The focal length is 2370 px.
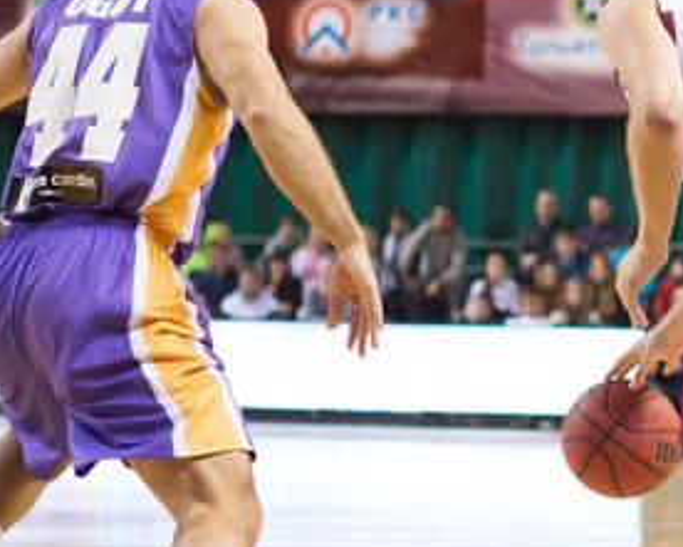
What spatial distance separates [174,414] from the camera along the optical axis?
4.46 m

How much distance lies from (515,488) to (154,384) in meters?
8.05

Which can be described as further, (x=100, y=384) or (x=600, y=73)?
(x=600, y=73)

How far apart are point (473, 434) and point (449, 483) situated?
16.2 feet

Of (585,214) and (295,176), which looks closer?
(295,176)

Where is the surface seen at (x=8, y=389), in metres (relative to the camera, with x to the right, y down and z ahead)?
(-0.66, 0.23, 4.80)

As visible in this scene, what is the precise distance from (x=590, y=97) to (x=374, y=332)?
1700 centimetres

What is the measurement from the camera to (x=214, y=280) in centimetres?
2097

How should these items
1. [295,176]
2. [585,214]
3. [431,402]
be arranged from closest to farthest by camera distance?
[295,176]
[431,402]
[585,214]

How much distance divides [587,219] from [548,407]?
5433mm

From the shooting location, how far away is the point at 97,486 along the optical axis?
12289mm

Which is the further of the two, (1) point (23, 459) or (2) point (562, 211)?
(2) point (562, 211)

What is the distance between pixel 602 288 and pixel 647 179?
14.0m

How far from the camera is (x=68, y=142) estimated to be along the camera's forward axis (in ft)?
15.2

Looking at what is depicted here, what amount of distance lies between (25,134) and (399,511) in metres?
6.40

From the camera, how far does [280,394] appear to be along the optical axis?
1840cm

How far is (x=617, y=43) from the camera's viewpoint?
513 centimetres

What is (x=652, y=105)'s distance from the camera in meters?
4.93

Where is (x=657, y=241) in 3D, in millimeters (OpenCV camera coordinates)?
(673, -69, 5036)

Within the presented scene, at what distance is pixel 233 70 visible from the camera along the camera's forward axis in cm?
450

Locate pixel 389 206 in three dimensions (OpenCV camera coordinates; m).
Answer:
(0.48, -0.67, 23.73)

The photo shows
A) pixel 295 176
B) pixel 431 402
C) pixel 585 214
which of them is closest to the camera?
pixel 295 176

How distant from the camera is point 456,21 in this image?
851 inches
